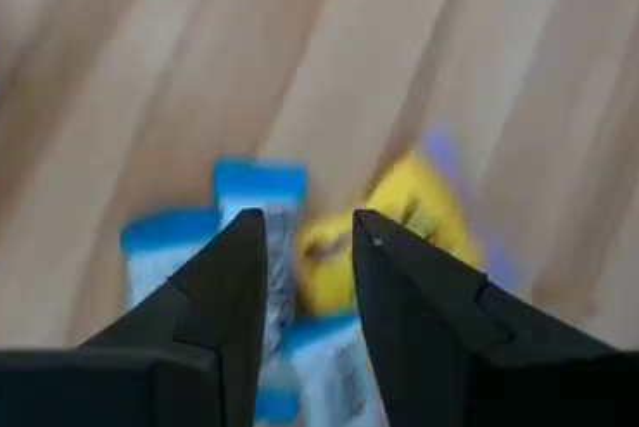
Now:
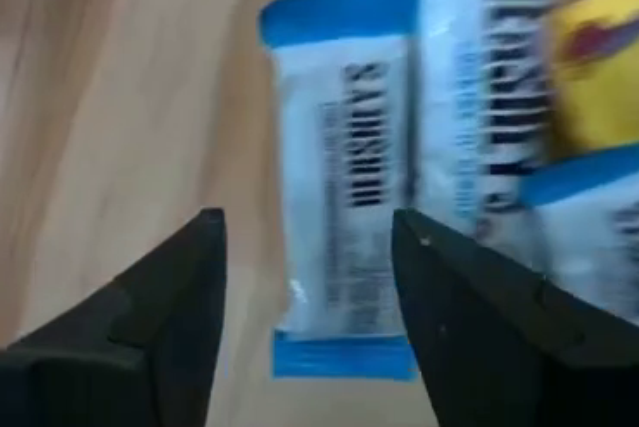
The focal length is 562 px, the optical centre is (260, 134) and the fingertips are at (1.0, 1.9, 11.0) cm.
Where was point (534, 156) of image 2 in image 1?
[287, 317]
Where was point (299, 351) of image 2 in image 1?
out of view
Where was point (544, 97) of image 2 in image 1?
[293, 282]
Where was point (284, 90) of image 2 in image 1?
[133, 281]
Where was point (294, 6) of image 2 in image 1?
[143, 224]
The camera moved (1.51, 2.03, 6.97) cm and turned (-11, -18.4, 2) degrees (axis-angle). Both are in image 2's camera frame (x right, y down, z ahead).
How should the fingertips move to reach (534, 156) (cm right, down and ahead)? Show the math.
In image 1: (287, 317)
Lens distortion: small
With the camera's turn undone = (287, 317) rotated by (11, 18.4, -2) degrees = (477, 207)
Parallax in x = 477 - 534 = -57 px
Pixels from centre = 477 - 260 = 217 px
Depth = (focal length * move right - pixels from centre * move ahead) / parallax = (562 * 1.51 - 217 * 6.97) / (-57) = (848.62 - 1512.49) / (-57) = -663.87 / (-57) = 11.6 cm
Right of the camera = (x - centre x) * depth / focal length = (534 - 260) * 11.6 / 562 = 5.7 cm
Down from the camera = (y - centre y) * depth / focal length = (156 - 134) * 11.6 / 562 = 0.5 cm
Offset = (right, down, depth) - fingertips = (5.7, 0.5, 11.6) - (1.0, 1.9, 11.0) = (4.7, -1.4, 0.6) cm
Between the fingers? maybe
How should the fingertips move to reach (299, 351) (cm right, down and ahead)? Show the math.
In image 1: out of view, so can't triangulate
Depth by eye: about 13.3 cm
Right of the camera = (x - centre x) * depth / focal length = (299 - 260) * 13.3 / 562 = 0.9 cm
Down from the camera = (y - centre y) * depth / focal length = (351 - 134) * 13.3 / 562 = 5.1 cm
Offset = (right, down, depth) - fingertips = (0.9, 5.1, 13.3) - (1.0, 1.9, 11.0) = (-0.1, 3.2, 2.3) cm
Between the fingers? no
